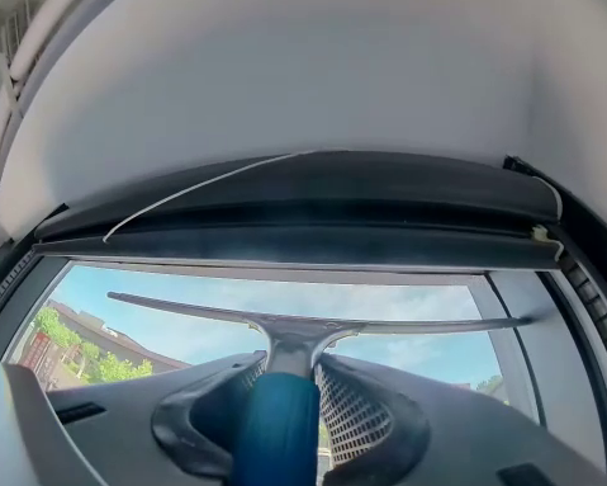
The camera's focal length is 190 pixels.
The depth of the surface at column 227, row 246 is 4.4 inches.
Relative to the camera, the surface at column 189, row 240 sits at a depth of 4.6 inches.
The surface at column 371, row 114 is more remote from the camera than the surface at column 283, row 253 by 1.3 inches.
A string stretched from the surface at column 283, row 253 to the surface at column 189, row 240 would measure 2.6 inches.
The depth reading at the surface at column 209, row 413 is 2.2 inches.
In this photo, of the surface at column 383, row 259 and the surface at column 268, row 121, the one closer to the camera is the surface at column 383, row 259.
